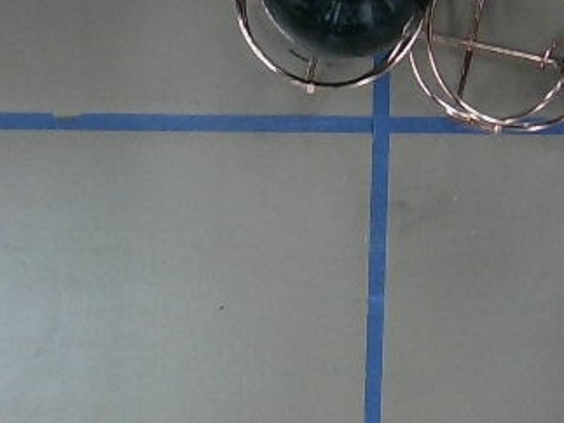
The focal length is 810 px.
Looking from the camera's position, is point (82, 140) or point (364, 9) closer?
point (364, 9)

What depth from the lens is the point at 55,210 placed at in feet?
1.565

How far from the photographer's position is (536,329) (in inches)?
18.96

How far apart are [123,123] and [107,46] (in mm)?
44

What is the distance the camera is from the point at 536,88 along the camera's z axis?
18.18 inches

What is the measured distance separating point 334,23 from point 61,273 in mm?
263

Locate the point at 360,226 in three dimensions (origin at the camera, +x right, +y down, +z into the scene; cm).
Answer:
(4.6, 0.9, 47.5)

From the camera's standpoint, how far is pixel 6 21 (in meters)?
0.462

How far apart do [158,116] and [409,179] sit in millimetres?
151

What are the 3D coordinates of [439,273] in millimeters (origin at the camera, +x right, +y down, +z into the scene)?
(93, 37, 478)

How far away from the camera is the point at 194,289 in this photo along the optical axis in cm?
48.2

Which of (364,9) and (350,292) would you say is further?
(350,292)

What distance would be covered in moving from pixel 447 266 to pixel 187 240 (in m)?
0.155

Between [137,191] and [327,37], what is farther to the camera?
[137,191]

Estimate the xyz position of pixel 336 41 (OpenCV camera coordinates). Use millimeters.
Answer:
(20, -64, 300)

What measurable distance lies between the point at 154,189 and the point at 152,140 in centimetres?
2.9

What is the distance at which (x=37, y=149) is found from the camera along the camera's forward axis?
0.472 meters

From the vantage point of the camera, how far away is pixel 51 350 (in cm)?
48.9

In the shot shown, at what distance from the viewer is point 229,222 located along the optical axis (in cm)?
47.6

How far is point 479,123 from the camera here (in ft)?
1.208

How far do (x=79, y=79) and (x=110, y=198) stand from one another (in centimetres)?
7.1
